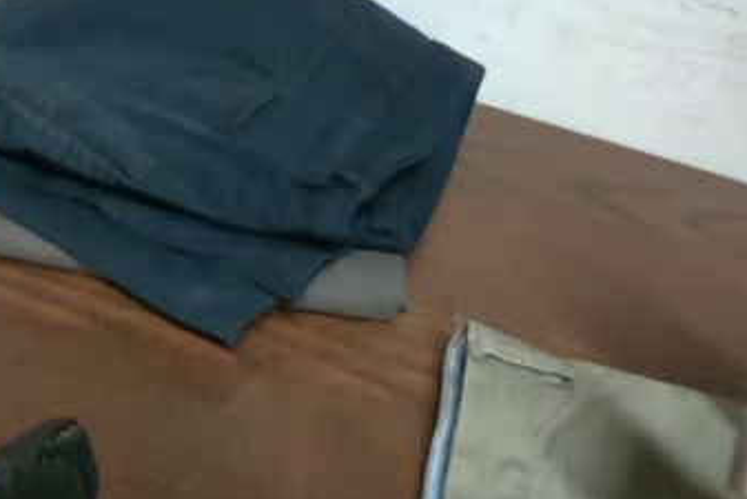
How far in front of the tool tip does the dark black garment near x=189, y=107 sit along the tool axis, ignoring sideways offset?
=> Around 12.0 inches to go.
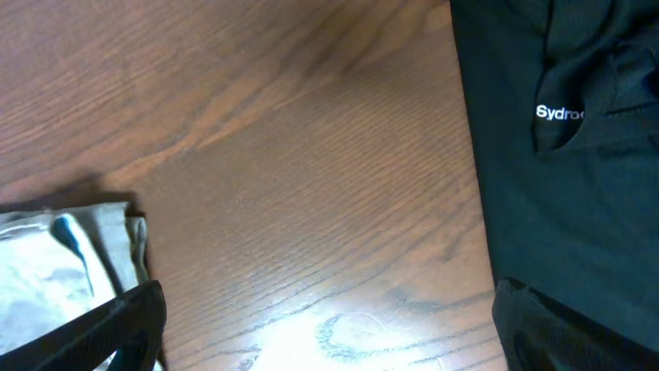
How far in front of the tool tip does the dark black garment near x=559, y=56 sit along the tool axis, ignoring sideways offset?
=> Around 8.1 inches to go.
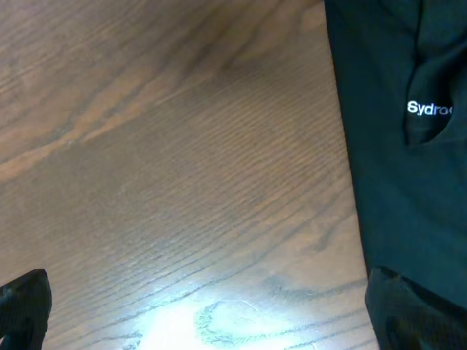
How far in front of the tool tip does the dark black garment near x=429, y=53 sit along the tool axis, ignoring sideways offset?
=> Around 8.1 inches to go.
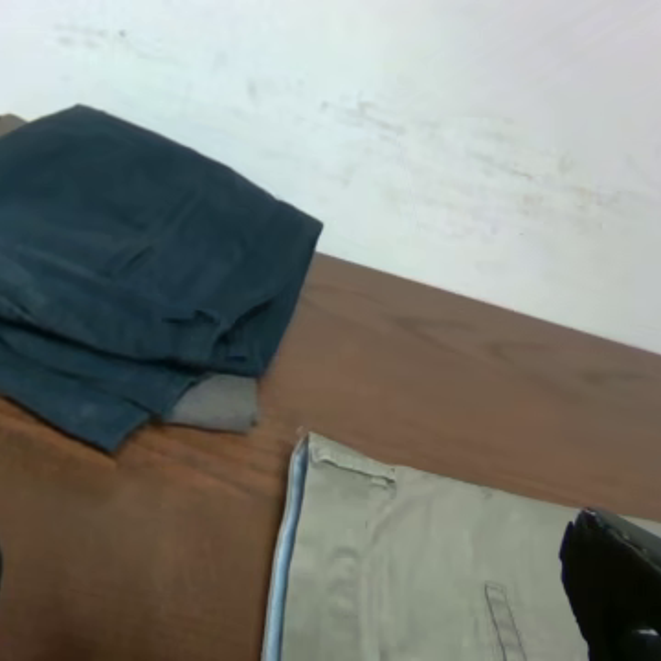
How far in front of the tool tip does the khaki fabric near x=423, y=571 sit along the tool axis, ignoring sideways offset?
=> Around 6.1 inches to go.
